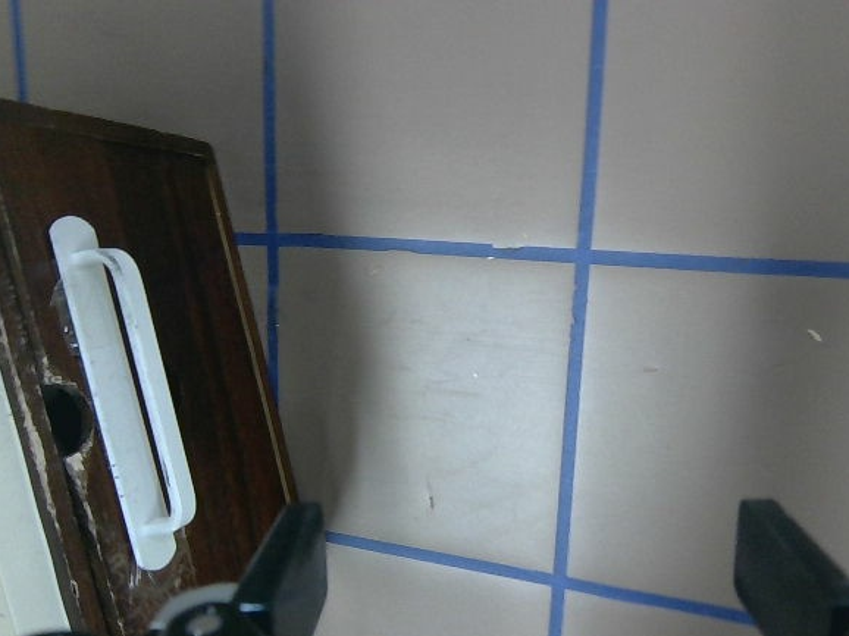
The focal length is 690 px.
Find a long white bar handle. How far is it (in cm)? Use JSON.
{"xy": [82, 263], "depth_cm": 37.5}
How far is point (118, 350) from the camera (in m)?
0.388
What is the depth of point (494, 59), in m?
0.451
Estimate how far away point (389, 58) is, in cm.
47.1
